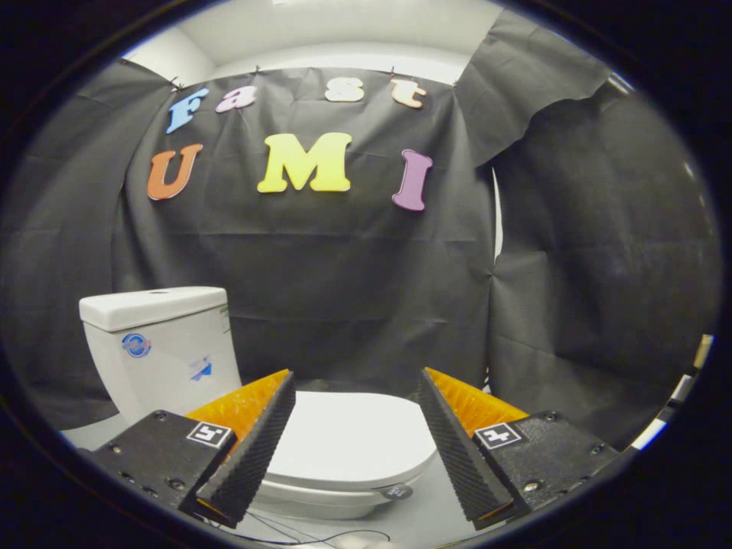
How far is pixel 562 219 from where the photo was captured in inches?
20.80

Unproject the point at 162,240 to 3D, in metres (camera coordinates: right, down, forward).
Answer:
(-0.972, -0.193, 0.860)

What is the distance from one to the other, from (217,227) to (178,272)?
318 mm

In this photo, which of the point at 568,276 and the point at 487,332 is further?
the point at 487,332

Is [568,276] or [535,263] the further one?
[535,263]

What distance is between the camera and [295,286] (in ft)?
3.326

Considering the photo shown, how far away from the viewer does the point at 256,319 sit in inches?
39.69

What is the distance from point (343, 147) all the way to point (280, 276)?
0.711 m

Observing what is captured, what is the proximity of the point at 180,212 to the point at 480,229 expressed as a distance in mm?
1363

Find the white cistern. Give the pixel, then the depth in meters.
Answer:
[161,347], 0.284 meters

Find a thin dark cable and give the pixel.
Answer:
[317,540]

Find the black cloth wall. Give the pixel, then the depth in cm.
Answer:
(340, 290), 103.9 cm

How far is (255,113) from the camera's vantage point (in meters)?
0.885

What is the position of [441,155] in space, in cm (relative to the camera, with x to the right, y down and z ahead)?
(36.0, -65.0, 100.4)

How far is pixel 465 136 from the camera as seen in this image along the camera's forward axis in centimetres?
95.0

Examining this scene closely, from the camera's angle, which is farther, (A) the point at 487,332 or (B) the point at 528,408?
(A) the point at 487,332

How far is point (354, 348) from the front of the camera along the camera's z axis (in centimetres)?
108.0

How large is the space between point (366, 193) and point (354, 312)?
590 millimetres

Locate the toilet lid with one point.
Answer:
(348, 438)

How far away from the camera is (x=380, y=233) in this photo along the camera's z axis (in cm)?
103.0

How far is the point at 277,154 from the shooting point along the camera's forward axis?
3.034 feet
